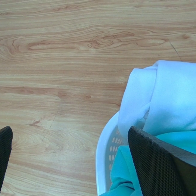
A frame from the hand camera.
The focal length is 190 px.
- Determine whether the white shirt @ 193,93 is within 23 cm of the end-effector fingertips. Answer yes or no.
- Yes.
